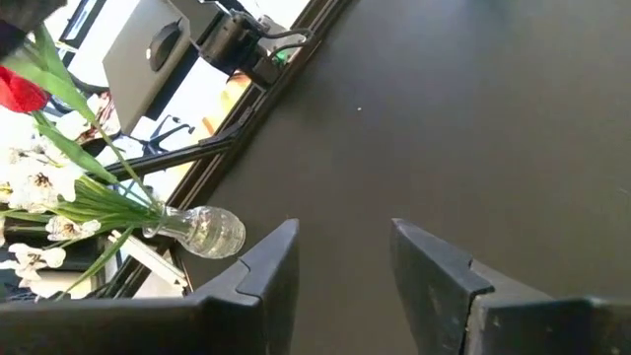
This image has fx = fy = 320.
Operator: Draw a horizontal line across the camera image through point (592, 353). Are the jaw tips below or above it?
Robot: Above
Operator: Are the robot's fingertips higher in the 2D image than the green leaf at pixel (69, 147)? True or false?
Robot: False
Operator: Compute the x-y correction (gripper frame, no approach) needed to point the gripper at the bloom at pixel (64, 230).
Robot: 230 millimetres left, 80 millimetres down
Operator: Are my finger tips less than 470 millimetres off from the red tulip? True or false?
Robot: True
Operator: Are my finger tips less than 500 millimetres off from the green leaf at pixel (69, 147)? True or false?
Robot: True
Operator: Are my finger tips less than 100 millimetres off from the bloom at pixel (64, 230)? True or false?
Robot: False
